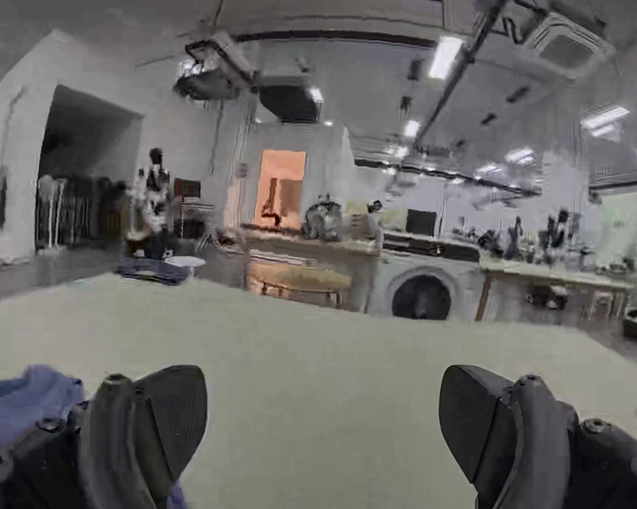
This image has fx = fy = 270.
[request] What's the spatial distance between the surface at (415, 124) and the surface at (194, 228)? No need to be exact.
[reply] about 6.2m
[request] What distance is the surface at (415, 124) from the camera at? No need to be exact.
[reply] about 6.7m
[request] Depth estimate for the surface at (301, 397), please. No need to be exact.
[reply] about 0.5m
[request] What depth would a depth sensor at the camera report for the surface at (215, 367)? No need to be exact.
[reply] about 0.5m
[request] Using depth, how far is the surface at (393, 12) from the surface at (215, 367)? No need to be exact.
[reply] about 4.9m
